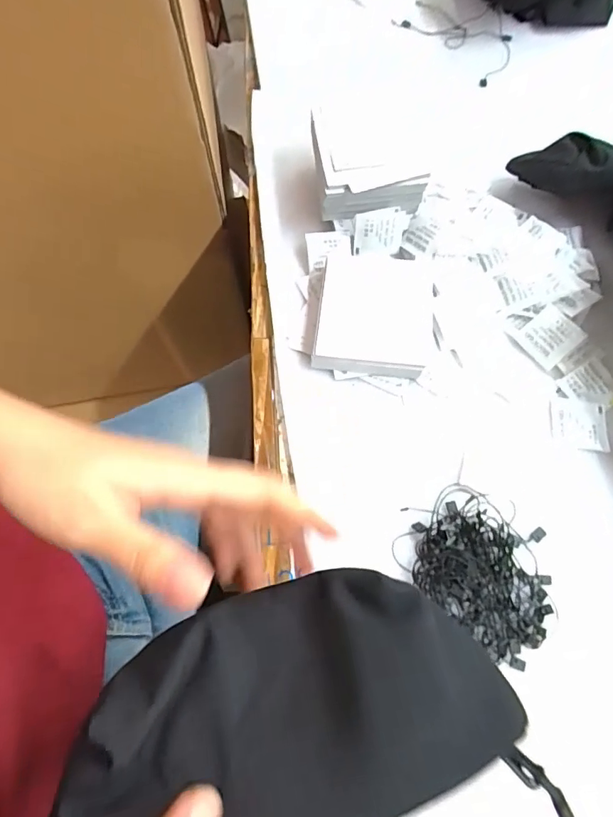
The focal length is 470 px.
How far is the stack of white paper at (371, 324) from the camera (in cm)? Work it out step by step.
Opposite edges: (316, 317), (432, 317)
Physical size ~ 9.7 cm
Size in the image = 432 - 316 = 116 px
Distance from the camera = focal length * physical size / size in the image = 470 * 9.7 / 116 = 39.3 cm
